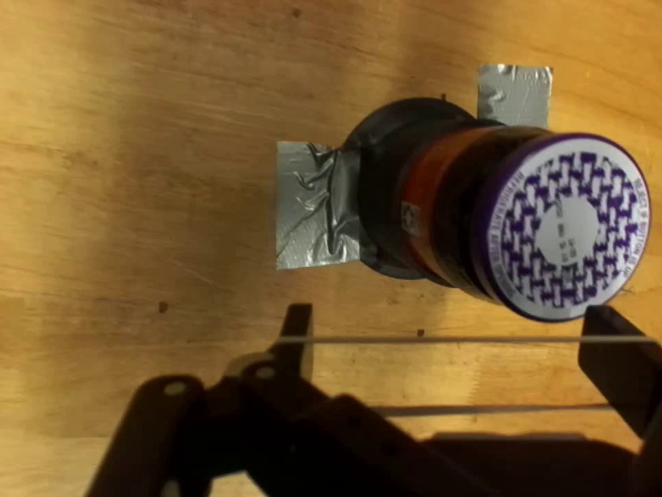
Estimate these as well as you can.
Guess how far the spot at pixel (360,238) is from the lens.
It's roughly 28.4 centimetres from the lens.
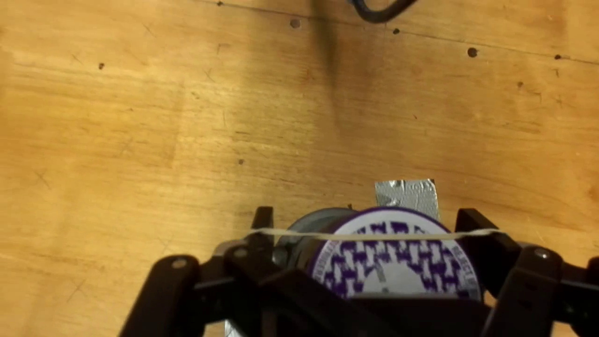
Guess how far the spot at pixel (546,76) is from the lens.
It's roughly 30.4 centimetres from the lens.
